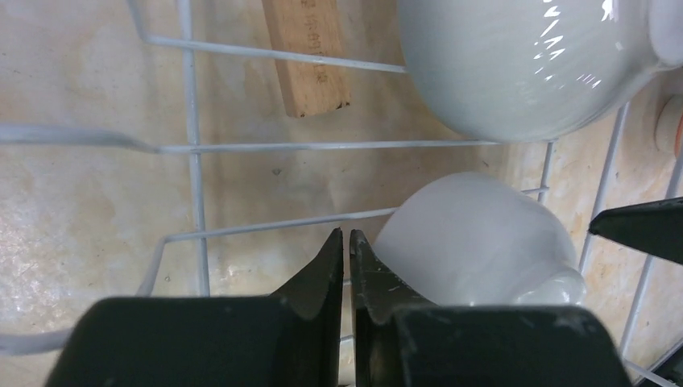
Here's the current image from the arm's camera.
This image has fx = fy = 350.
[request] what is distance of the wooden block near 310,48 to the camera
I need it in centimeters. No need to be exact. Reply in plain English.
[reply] Roughly 13 centimeters.
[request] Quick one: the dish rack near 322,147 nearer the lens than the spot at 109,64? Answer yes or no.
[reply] No
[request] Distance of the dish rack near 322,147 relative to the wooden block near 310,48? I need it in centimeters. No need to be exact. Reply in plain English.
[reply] About 4 centimeters apart.
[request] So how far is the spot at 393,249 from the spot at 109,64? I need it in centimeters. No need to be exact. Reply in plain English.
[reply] About 13 centimeters apart.
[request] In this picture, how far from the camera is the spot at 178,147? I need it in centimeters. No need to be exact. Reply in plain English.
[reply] I'd estimate 13 centimeters.
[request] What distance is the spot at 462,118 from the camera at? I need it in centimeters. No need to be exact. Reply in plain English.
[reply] Maybe 14 centimeters.
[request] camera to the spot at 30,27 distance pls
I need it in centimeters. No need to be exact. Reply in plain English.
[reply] 11 centimeters, roughly.
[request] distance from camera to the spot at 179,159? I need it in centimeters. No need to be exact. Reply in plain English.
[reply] I'd say 13 centimeters.
